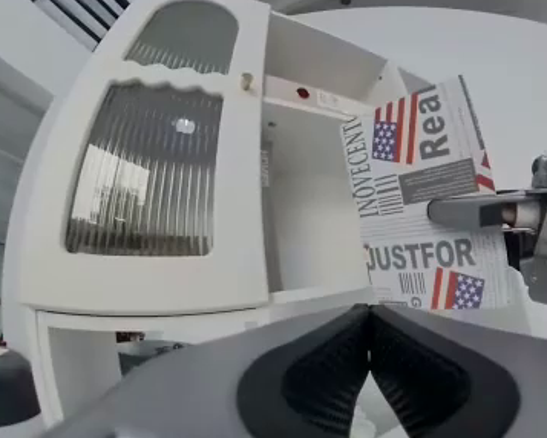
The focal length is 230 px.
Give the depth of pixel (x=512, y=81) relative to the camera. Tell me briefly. 0.576m from the camera.
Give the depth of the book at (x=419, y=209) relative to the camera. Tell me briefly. 0.223m from the camera.
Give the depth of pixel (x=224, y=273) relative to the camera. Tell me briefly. 0.283m from the camera.
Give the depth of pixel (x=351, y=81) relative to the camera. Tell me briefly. 0.658m from the camera.
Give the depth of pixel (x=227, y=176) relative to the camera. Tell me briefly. 0.317m from the camera.
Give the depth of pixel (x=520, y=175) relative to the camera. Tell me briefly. 0.483m from the camera.
